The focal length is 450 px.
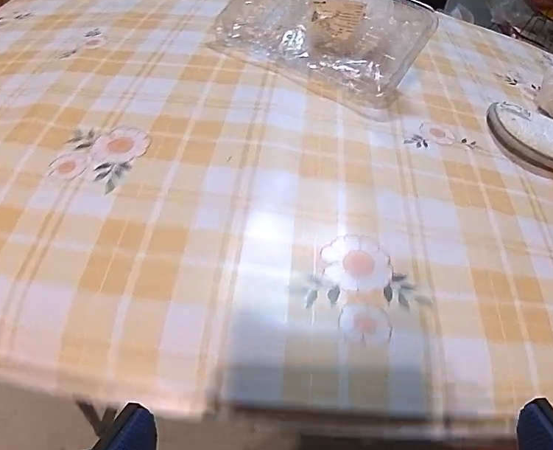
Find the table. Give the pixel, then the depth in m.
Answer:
(43,242), 0.225 m

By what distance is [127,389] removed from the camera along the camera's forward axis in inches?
7.12

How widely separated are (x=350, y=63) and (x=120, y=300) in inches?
10.92

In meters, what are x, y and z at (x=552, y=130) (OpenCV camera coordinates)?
(0.245, -0.093, 0.349)

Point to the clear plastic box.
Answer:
(326, 28)

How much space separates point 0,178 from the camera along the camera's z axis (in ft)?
0.84

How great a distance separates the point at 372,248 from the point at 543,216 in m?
0.15

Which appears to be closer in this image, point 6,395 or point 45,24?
point 45,24

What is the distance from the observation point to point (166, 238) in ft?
0.78

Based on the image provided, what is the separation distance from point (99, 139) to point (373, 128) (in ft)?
0.65

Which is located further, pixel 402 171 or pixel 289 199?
pixel 402 171

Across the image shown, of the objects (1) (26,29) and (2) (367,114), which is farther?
(1) (26,29)

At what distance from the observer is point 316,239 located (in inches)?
9.77

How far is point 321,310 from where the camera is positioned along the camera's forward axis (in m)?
0.22

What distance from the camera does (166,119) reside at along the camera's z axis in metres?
0.31

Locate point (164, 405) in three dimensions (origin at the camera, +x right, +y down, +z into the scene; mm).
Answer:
(-50, 76, 181)

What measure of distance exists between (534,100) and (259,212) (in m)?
0.37

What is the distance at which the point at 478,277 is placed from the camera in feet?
0.80

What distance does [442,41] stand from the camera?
50.2cm
